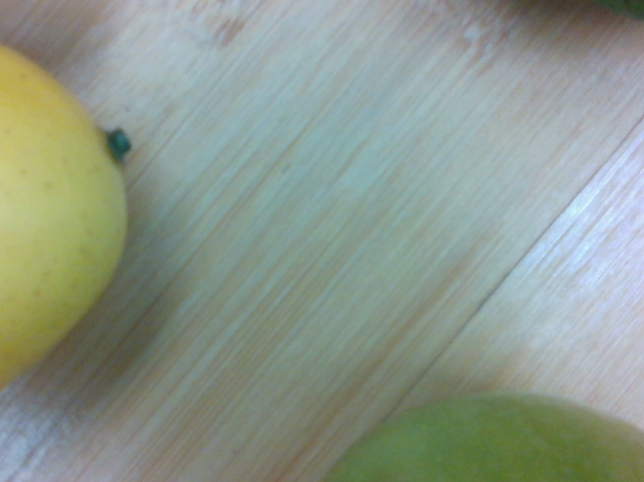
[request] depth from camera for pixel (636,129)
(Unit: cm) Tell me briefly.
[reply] Roughly 17.5 centimeters from the viewpoint.
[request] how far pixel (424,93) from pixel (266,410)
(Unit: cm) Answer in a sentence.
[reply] I get 7.2 centimeters.
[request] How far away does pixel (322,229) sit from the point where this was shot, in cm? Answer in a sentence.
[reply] Its depth is about 16.2 centimeters.
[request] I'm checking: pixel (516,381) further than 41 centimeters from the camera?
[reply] Nope.
